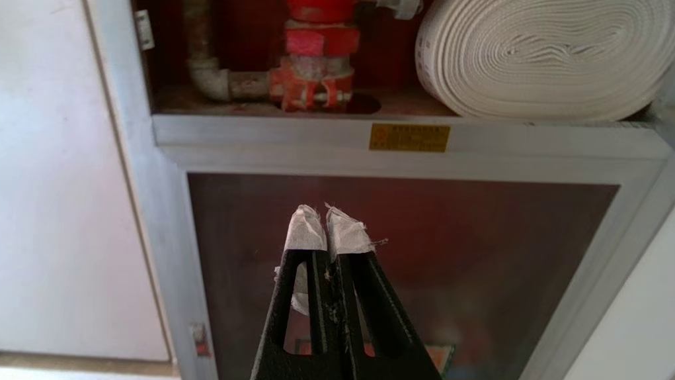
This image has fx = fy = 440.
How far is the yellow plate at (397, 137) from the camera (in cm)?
53.0
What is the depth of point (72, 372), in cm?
118.1
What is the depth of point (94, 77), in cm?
72.1
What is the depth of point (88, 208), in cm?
88.3
